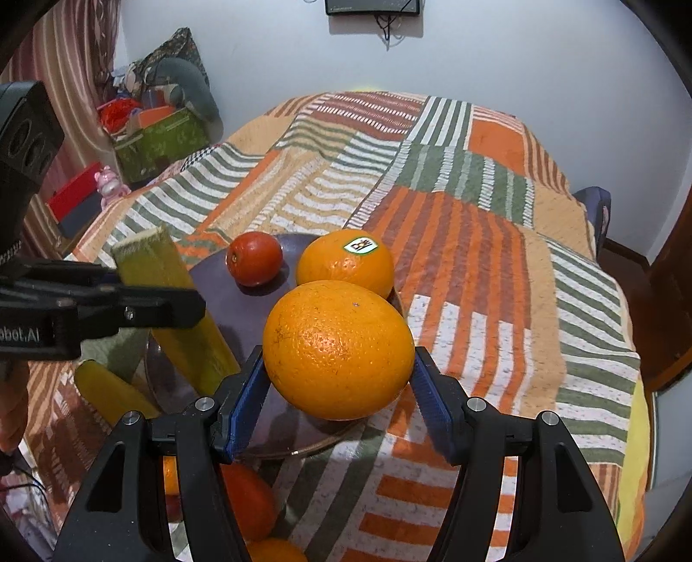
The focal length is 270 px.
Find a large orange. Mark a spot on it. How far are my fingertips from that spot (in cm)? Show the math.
Where the fingertips would meet: pixel (340, 360), depth ~ 12.9 cm
Large orange: pixel (337, 344), depth ~ 8.4 cm
Forward = object depth - fingertip depth = 8.4 - 12.9 = -4.5 cm
Right of the fingertips ~ -0.1 cm
Down from the fingertips ~ -1.8 cm
Straight-line distance = sqrt(forward**2 + right**2 + down**2) = sqrt((-4.5)**2 + (-0.1)**2 + (-1.8)**2) = 4.8 cm
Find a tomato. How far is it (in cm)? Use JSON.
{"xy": [253, 256], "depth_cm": 19.5}
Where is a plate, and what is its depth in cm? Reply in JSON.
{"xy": [284, 432], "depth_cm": 13.1}
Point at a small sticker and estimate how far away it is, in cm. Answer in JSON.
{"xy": [363, 244], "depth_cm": 16.5}
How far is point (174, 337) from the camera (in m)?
0.114
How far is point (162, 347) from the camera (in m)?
0.119
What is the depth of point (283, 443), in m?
0.124
